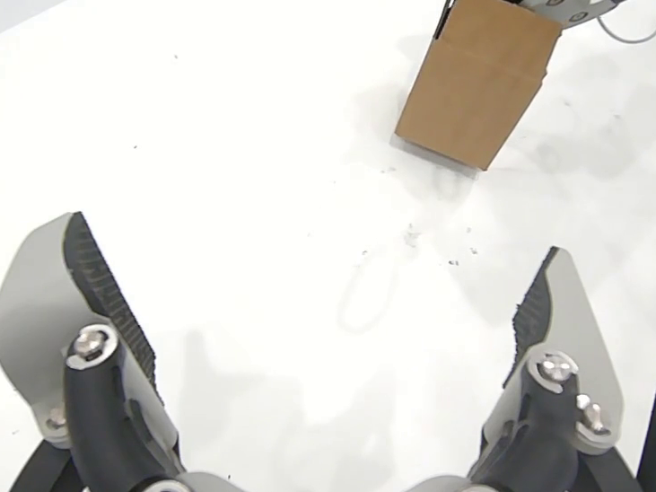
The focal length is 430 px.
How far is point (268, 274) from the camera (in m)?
0.286
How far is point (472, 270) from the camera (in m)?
0.311
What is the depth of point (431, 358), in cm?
27.2
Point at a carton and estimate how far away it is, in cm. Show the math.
Position in the image: (479, 82)
Endpoints: (438, 154), (517, 7)
Span in the image = sqrt((517 - 438)^2 + (154 - 7)^2) = 167 px
Physical span: about 11.4 cm
Depth = focal length * physical span / span in the image = 430 * 11.4 / 167 = 29.4 cm
